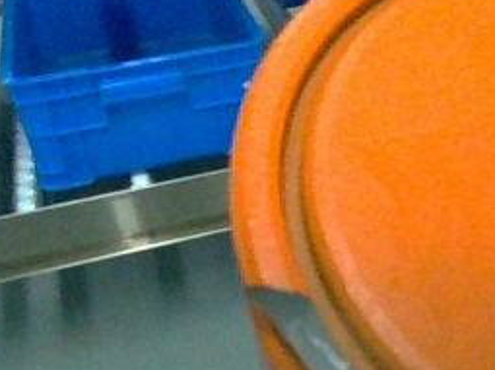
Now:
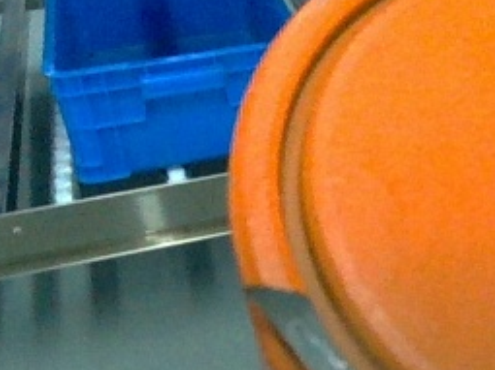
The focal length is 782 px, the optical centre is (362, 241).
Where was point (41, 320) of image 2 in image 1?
[9, 329]
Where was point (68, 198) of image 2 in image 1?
[31, 206]
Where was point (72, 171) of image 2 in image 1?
[35, 179]
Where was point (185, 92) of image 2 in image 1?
[145, 95]
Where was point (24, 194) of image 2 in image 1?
out of view
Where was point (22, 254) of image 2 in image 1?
out of view
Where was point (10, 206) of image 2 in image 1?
out of view
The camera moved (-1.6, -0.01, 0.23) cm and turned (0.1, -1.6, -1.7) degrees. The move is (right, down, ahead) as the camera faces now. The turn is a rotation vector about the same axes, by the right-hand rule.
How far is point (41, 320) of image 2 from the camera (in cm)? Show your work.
Same point in image 1: (9, 329)
Lens distortion: small
With the camera's turn undone = (9, 329) rotated by (-0.1, 1.6, 1.7) degrees = (32, 319)
Disparity in x = 32 − 41 = -9 px, too small to triangulate
Estimated depth ≈ 128.4 cm
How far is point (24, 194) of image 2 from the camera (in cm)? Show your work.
Same point in image 1: out of view, so can't triangulate
Estimated depth ≈ 103.3 cm
